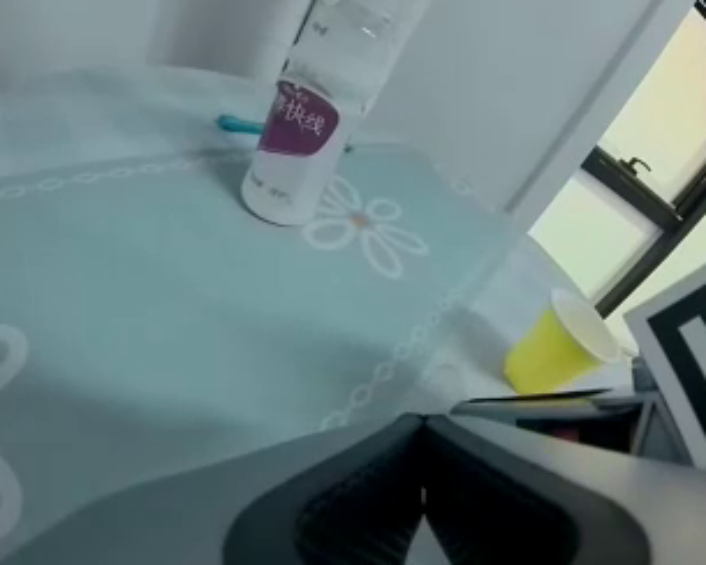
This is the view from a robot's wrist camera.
* **the surface at (482, 473) z-depth (cm):** 7.7
* **depth to the surface at (415, 272) (cm):** 32.9
* **3D dist the surface at (584, 228) to the surface at (309, 19) (cm):** 137.0
* **the surface at (216, 12) ↔ the surface at (623, 255) distance (cm):** 186.3
* **the surface at (309, 19) vs the surface at (633, 207) nearer camera:** surface at (309, 19)
* **lens-to-surface at (623, 255) distance (cm):** 139.6
* **distance from camera to the surface at (584, 228) (cm):** 131.0
* **the surface at (216, 12) camera depth (cm):** 63.1
